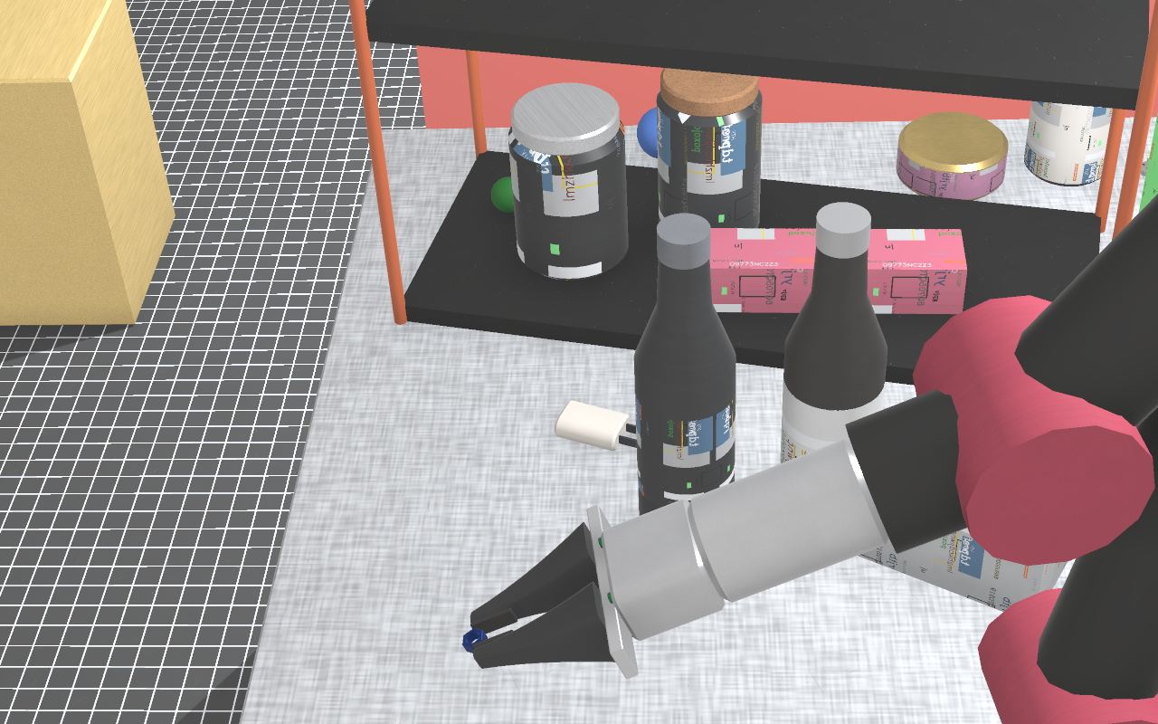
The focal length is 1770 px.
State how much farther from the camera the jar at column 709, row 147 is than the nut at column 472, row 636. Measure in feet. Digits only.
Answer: 1.6
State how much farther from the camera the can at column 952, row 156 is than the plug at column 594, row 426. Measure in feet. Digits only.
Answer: 0.6
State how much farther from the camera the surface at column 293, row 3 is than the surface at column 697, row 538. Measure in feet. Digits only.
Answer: 7.7
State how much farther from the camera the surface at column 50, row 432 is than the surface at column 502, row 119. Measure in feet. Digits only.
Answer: 1.3
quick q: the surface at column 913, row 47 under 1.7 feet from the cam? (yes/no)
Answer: No
